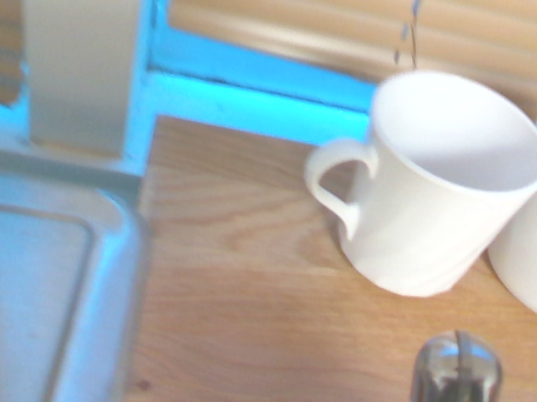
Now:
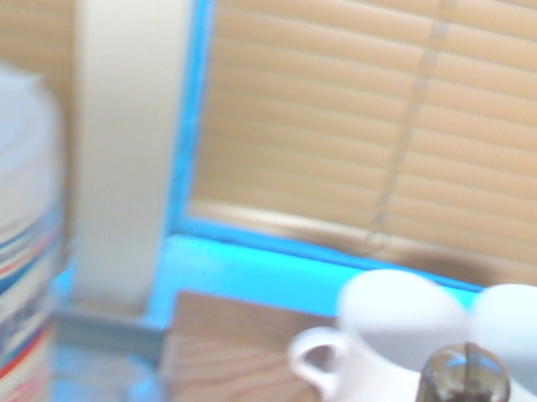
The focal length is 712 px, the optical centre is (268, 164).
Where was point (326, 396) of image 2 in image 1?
[348, 233]
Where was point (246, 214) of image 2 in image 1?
[241, 29]
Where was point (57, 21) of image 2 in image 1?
out of view
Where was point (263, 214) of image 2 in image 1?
[262, 29]
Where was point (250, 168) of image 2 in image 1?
out of view
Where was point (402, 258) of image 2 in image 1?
hidden
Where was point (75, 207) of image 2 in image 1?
[23, 16]
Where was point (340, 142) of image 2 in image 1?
out of view
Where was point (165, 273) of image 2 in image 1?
[144, 113]
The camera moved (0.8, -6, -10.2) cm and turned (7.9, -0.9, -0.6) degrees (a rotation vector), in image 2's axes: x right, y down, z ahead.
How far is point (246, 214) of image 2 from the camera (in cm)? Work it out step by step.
Same point in image 1: (241, 29)
Lens distortion: small
Without the rotation = (241, 29) rotated by (-7.9, 0.9, 0.6) degrees = (253, 129)
Shift in y = 129 - 214 = -85 px
Pixels from centre = 129 - 164 = -35 px
Depth = (focal length * move down - pixels from centre * move ahead) / shift = (712 * (-6) - (-35) * (-10.2)) / (-85) = (-4272 - 357) / (-85) = -4629 / (-85) = 54.5 cm
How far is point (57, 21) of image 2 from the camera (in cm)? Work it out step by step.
Same point in image 1: out of view, so can't triangulate
Depth ~ 47.0 cm
